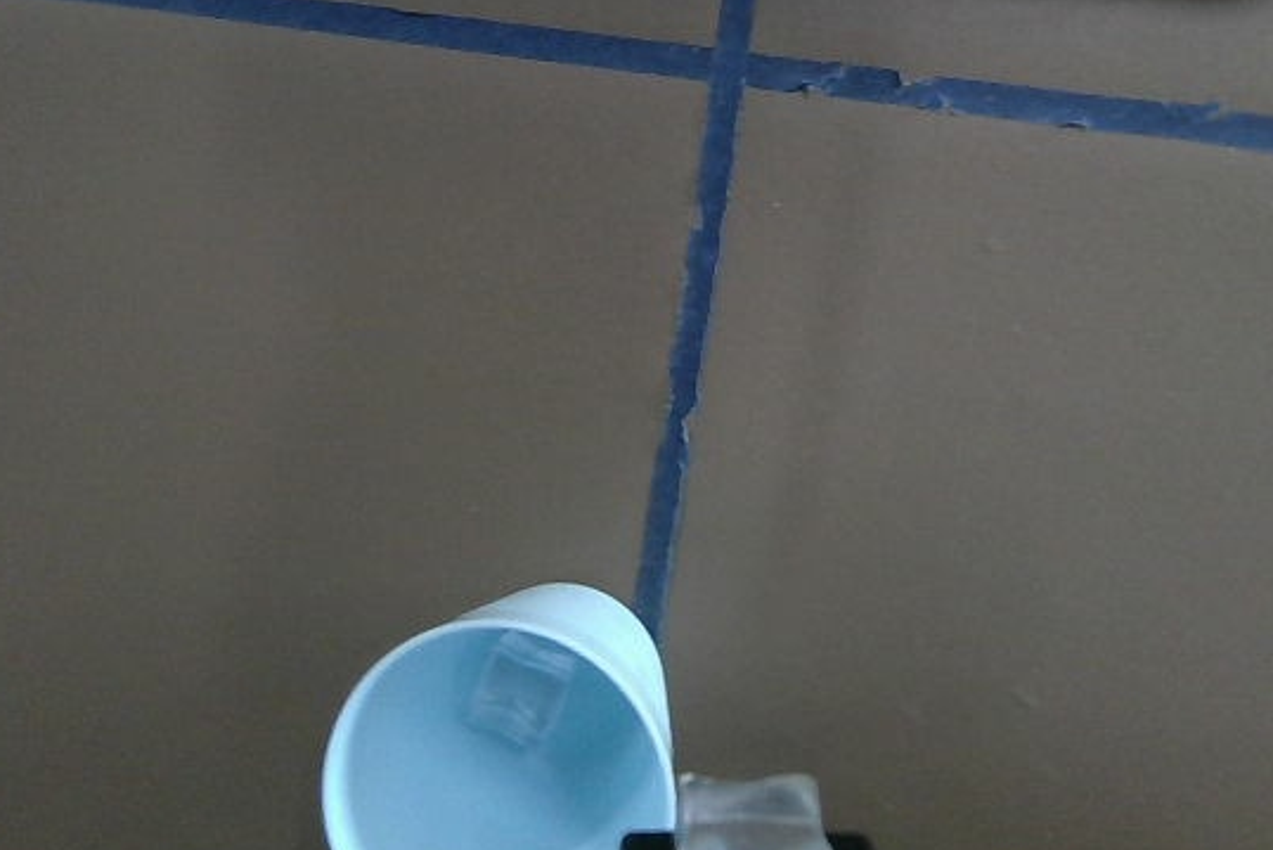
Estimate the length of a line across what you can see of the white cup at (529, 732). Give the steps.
True size: about 7.4 cm
Endpoints: (334, 732), (668, 732)
Size in pixels = 668 - 334 = 334 px
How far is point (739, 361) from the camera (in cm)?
31.2
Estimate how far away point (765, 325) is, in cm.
31.1
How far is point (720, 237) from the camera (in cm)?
31.3
